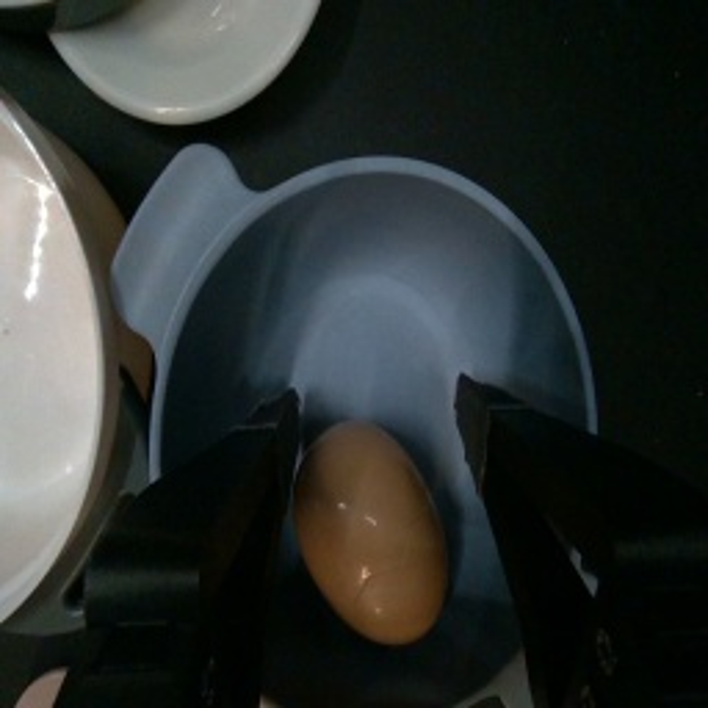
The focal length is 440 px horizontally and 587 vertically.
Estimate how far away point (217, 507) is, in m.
0.082
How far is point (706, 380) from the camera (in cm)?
18.2
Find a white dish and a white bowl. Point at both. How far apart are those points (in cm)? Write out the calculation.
White dish: pixel (181, 59), depth ≈ 15.2 cm
White bowl: pixel (42, 418), depth ≈ 15.8 cm
Offset in the image plane ≈ 11.0 cm
Depth offset = 15.8 - 15.2 = 0.6 cm
Distance = √(offset in the image plane² + depth offset²) = √(11.0² + 0.6²) = 11.0 cm
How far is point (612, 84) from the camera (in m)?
0.168
